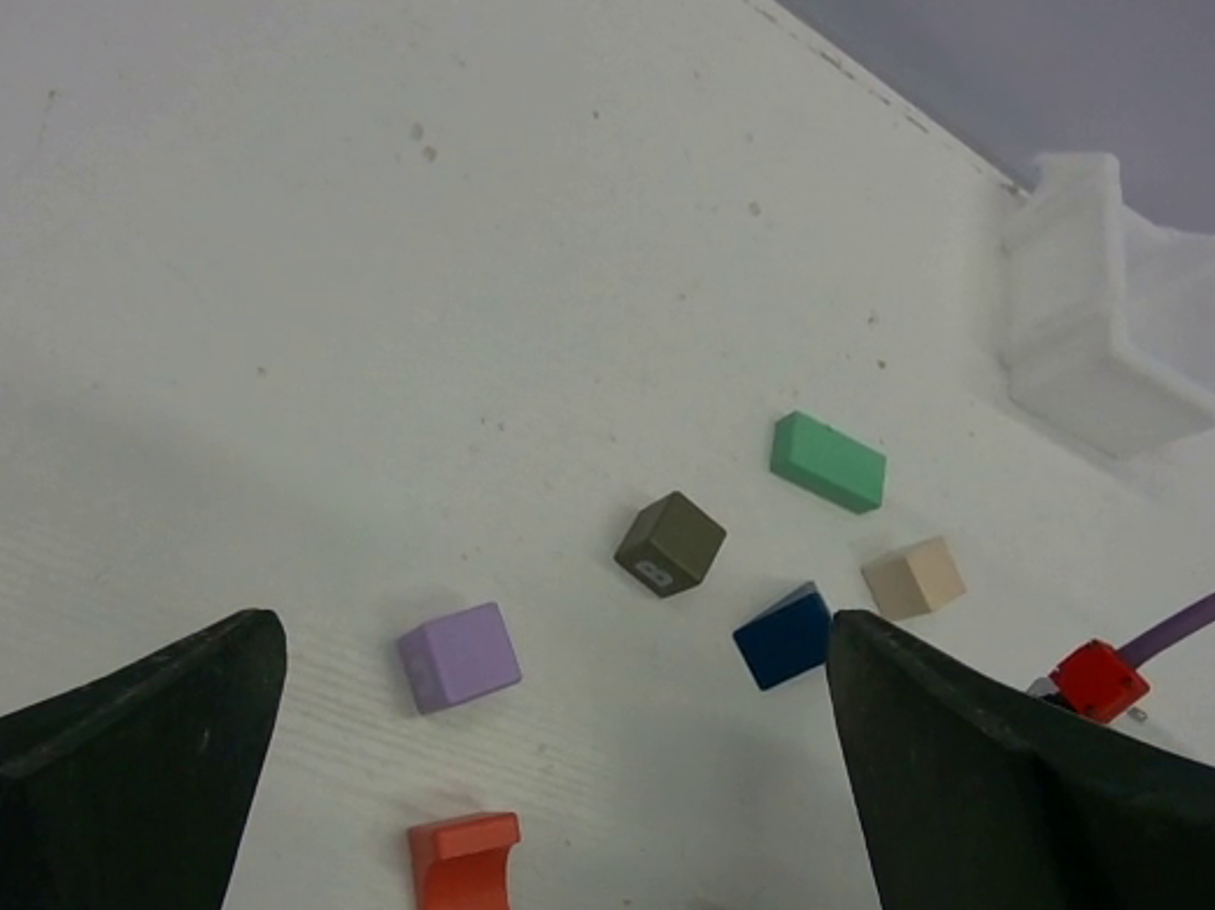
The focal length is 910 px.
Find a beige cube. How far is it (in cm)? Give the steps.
Location: (913, 578)
Opposite edges: (871, 597), (955, 564)
Apparent size = √((955 − 871)² + (597 − 564)²) = 90 px
Real size ≈ 4.2 cm
Distance from the camera = focal length × real size / apparent size = 910 × 4.2 / 90 = 42.5 cm
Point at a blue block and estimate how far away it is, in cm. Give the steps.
Location: (785, 636)
Opposite edges: (771, 605), (805, 672)
Apparent size = √((805 − 771)² + (672 − 605)²) = 75 px
Real size ≈ 3.2 cm
Distance from the camera = focal length × real size / apparent size = 910 × 3.2 / 75 = 38.8 cm
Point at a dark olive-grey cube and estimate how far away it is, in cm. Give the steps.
Location: (669, 543)
Opposite edges: (641, 583), (700, 510)
Apparent size = √((700 − 641)² + (583 − 510)²) = 94 px
Real size ≈ 3.8 cm
Distance from the camera = focal length × real size / apparent size = 910 × 3.8 / 94 = 36.8 cm
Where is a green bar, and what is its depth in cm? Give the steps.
Location: (829, 461)
Opposite edges: (774, 436), (882, 490)
Apparent size = √((882 − 774)² + (490 − 436)²) = 121 px
Real size ≈ 6.1 cm
Distance from the camera = focal length × real size / apparent size = 910 × 6.1 / 121 = 45.9 cm
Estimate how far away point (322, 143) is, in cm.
37.0
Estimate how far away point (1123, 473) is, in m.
0.571
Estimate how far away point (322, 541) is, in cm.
32.5
